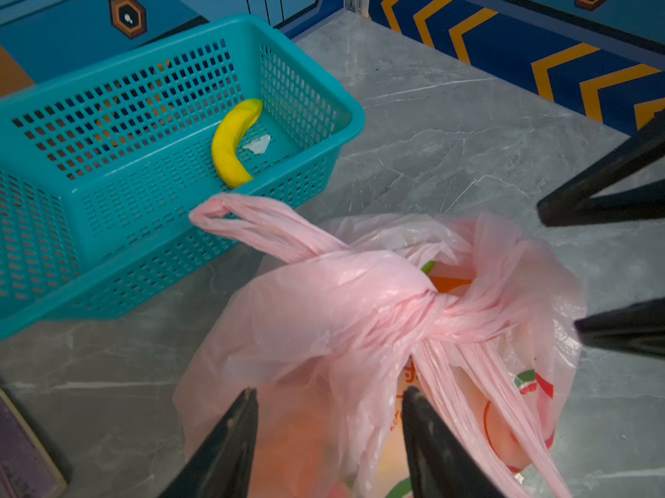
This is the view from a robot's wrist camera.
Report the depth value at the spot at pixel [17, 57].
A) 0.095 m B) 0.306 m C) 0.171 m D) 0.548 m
B
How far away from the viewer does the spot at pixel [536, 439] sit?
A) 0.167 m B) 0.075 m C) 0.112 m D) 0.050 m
A
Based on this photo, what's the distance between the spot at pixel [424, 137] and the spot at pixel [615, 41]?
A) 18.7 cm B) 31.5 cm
B
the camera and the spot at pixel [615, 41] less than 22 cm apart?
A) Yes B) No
B
